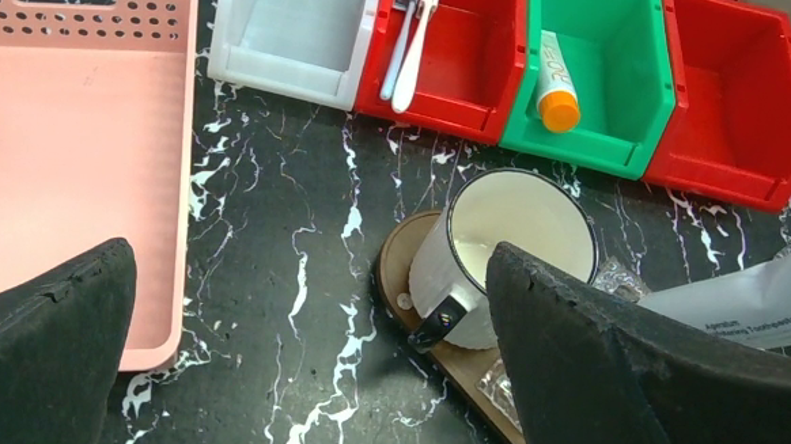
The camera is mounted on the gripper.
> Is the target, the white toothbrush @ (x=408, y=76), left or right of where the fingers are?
right
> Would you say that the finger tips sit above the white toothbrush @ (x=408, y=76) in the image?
no
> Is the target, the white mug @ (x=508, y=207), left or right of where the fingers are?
right
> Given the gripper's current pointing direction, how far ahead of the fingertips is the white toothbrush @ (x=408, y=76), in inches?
11.0
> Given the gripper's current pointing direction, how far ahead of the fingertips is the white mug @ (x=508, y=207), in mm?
127
